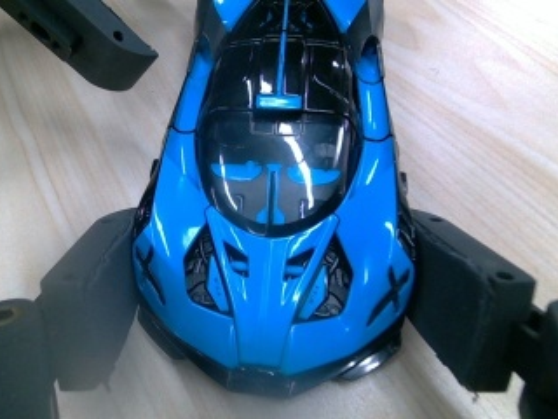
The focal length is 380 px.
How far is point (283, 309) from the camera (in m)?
0.072
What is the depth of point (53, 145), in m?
0.145
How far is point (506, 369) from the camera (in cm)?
6.4
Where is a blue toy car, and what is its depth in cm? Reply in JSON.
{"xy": [274, 245], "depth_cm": 7.6}
